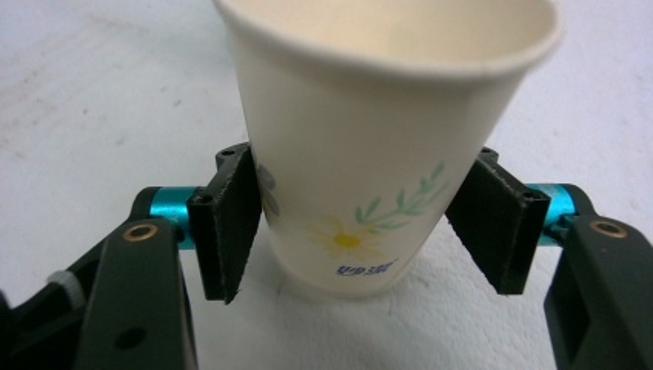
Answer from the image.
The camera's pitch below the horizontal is 55°.
